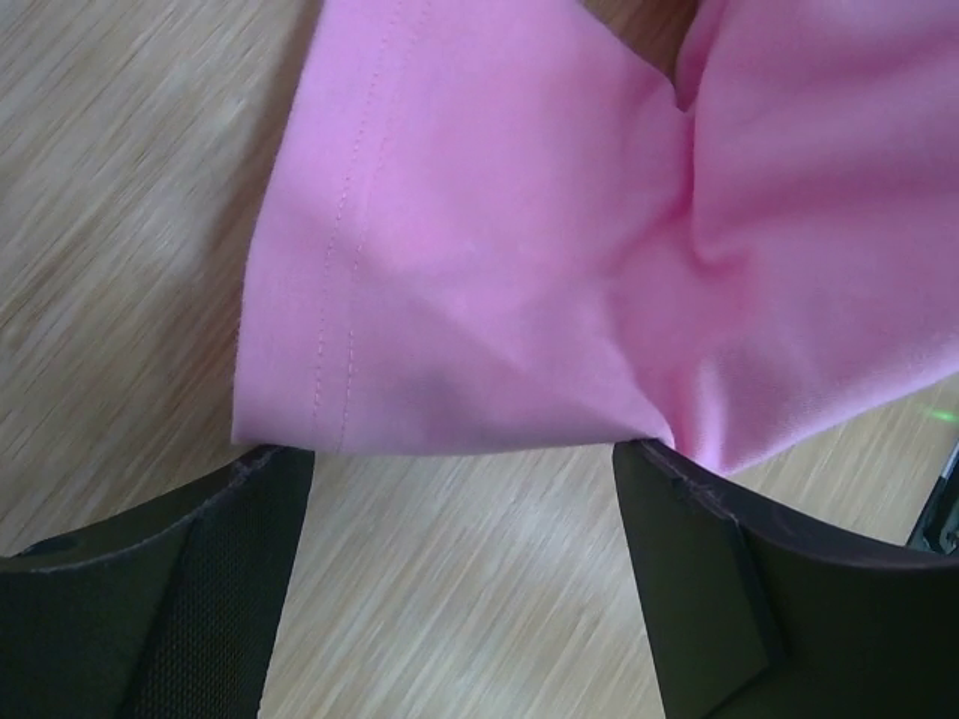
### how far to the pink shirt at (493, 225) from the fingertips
56 mm.

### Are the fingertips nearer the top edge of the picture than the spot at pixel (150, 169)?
No.

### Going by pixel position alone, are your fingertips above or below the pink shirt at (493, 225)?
Below.

